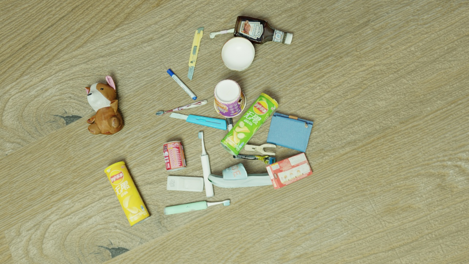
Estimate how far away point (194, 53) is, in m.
1.173
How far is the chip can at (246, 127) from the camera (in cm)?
108.7
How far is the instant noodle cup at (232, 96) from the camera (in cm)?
109.6
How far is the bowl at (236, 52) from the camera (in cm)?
113.3
